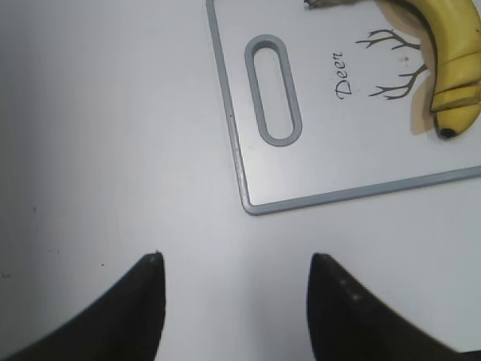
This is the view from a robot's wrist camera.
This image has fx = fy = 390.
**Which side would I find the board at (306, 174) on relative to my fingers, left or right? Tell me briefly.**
right

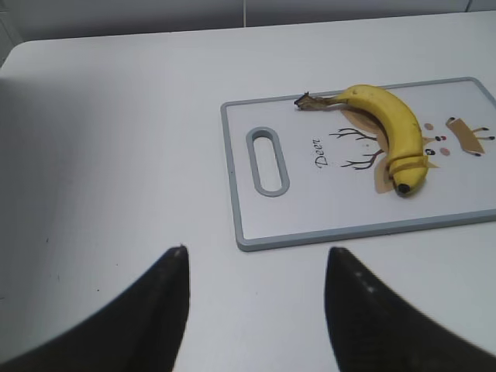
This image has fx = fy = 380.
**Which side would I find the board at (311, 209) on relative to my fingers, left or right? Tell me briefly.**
right

